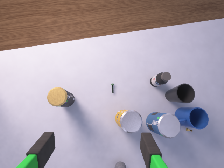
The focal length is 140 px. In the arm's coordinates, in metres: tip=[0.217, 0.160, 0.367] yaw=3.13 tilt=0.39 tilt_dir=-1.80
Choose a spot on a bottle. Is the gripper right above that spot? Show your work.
Bottle: at (160, 79)
Going straight down, the gripper lands at: (97, 116)
Error right in the picture ≈ 0.214 m
Error up in the picture ≈ 0.127 m
Picture right, in the arm's axes = (cos(yaw), sin(yaw)) = (cos(3.13), sin(3.13)) = (-1.000, 0.012)
Picture up, in the arm's axes = (-sin(yaw), cos(yaw)) = (-0.012, -1.000)
Move = error right * picture right + error up * picture up = 0.214 * (-1.000, 0.012) + 0.127 * (-0.012, -1.000) = (-0.216, -0.124) m
New position = tip + move = (0.217, 0.160) + (-0.216, -0.124) = (0.001, 0.036) m
Length of the move = sqrt((-0.216)^2 + (-0.124)^2) = 0.249 m
Lined up (within 0.02 m)? 0.249 >= 0.02, so no
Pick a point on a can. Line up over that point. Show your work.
Can: at (129, 120)
Going straight down, the gripper lands at: (97, 116)
Error right in the picture ≈ 0.091 m
Error up in the picture ≈ -0.007 m
Picture right, in the arm's axes = (cos(yaw), sin(yaw)) = (cos(3.13), sin(3.13)) = (-1.000, 0.012)
Picture up, in the arm's axes = (-sin(yaw), cos(yaw)) = (-0.012, -1.000)
Move = error right * picture right + error up * picture up = 0.091 * (-1.000, 0.012) + (-0.007) * (-0.012, -1.000) = (-0.091, 0.008) m
New position = tip + move = (0.217, 0.160) + (-0.091, 0.008) = (0.126, 0.168) m
Length of the move = sqrt((-0.091)^2 + 0.008^2) = 0.091 m
Lined up before moving (within 0.02 m)? 0.091 >= 0.02, so no
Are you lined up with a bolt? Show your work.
Bolt: at (112, 87)
Going straight down, the gripper lands at: (97, 116)
Error right in the picture ≈ 0.056 m
Error up in the picture ≈ 0.106 m
Picture right, in the arm's axes = (cos(yaw), sin(yaw)) = (cos(3.13), sin(3.13)) = (-1.000, 0.012)
Picture up, in the arm's axes = (-sin(yaw), cos(yaw)) = (-0.012, -1.000)
Move = error right * picture right + error up * picture up = 0.056 * (-1.000, 0.012) + 0.106 * (-0.012, -1.000) = (-0.057, -0.105) m
New position = tip + move = (0.217, 0.160) + (-0.057, -0.105) = (0.160, 0.055) m
Length of the move = sqrt((-0.057)^2 + (-0.105)^2) = 0.119 m
Lined up (within 0.02 m)? 0.119 >= 0.02, so no
